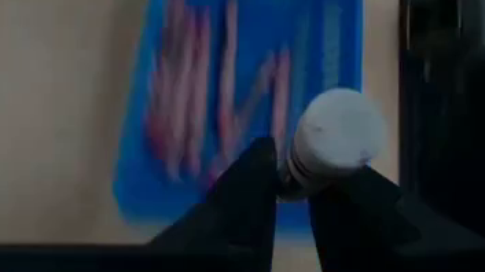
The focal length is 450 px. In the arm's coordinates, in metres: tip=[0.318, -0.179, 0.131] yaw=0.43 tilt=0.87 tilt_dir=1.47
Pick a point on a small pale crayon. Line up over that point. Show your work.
Small pale crayon: pixel (337, 135)
Going straight down, the gripper lands at: (135, 206)
Error right in the image ≈ -0.016 m (measured parallel to the ground, though from here the point appears right of the landing spot)
Error up in the image ≈ -0.004 m
Image right, in the arm's axes = (cos(yaw), sin(yaw)) = (cos(0.43), sin(0.43)) = (0.909, 0.417)
Image up, in the arm's axes = (-sin(yaw), cos(yaw)) = (-0.417, 0.909)
Move = error right × image right + error up × image up = -0.016 × (0.909, 0.417) + (-0.004) × (-0.417, 0.909) = (-0.013, -0.010) m
Goal = tip + move = (0.318, -0.179) + (-0.013, -0.010) = (0.305, -0.189) m
Distance to move = √((-0.013)² + (-0.010)²) = 0.016 m
Lined up before moving (within 0.02 m)? 0.016 < 0.02, so yes
